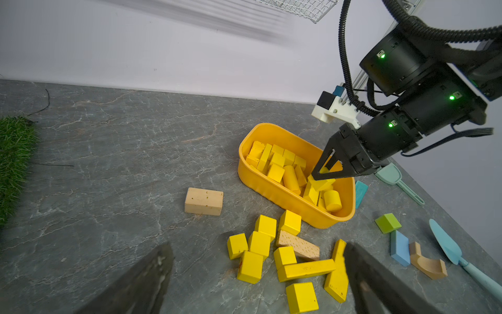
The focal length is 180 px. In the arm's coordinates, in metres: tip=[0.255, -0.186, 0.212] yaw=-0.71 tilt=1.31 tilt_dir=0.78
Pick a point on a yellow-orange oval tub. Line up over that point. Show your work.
Yellow-orange oval tub: pixel (274, 191)
Spot straight below the gripper: below the image
Error right in the image: about 0.087 m
Error up in the image: about 0.162 m
Image right, in the arm's axes = (cos(yaw), sin(yaw)) = (cos(-0.71), sin(-0.71)) = (0.758, -0.652)
Image up, in the arm's axes = (-sin(yaw), cos(yaw)) = (0.652, 0.758)
Move = error right * image right + error up * image up = 0.087 * (0.758, -0.652) + 0.162 * (0.652, 0.758) = (0.172, 0.066) m
Goal = tip + move = (0.255, -0.186) + (0.172, 0.066) = (0.427, -0.120) m
Length of the move = sqrt(0.172^2 + 0.066^2) = 0.184 m
Lined up to begin with (within 0.02 m)? 0.184 >= 0.02, so no
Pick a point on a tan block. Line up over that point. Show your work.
Tan block: pixel (299, 244)
Spot straight below the gripper: below the image
Error right in the image: about 0.139 m
Error up in the image: about 0.092 m
Image right, in the arm's axes = (cos(yaw), sin(yaw)) = (cos(-0.71), sin(-0.71)) = (0.758, -0.652)
Image up, in the arm's axes = (-sin(yaw), cos(yaw)) = (0.652, 0.758)
Move = error right * image right + error up * image up = 0.139 * (0.758, -0.652) + 0.092 * (0.652, 0.758) = (0.165, -0.021) m
Goal = tip + move = (0.255, -0.186) + (0.165, -0.021) = (0.420, -0.207) m
Length of the move = sqrt(0.165^2 + (-0.021)^2) = 0.166 m
Lined up to begin with (within 0.02 m)? 0.166 >= 0.02, so no
